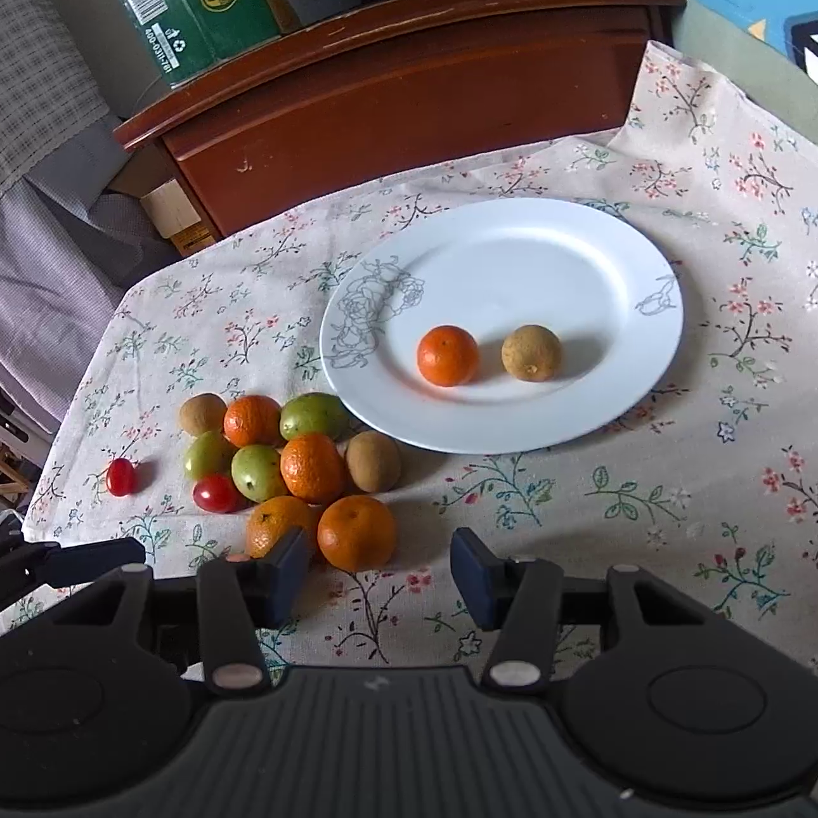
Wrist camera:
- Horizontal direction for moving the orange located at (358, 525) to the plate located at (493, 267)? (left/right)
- right
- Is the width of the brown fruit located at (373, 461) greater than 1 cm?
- yes
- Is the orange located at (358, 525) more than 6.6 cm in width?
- no
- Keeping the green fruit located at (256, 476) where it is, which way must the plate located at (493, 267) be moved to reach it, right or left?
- left
